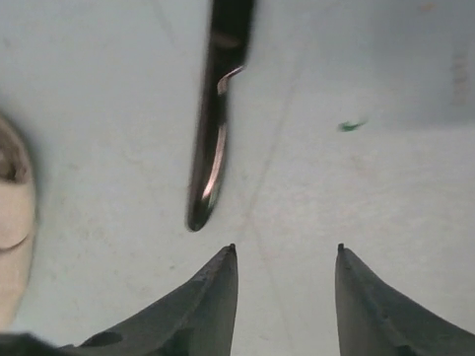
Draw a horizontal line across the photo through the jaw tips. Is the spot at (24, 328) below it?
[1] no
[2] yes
2
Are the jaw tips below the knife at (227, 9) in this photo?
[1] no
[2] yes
2
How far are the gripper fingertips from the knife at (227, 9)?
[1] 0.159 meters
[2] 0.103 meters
2
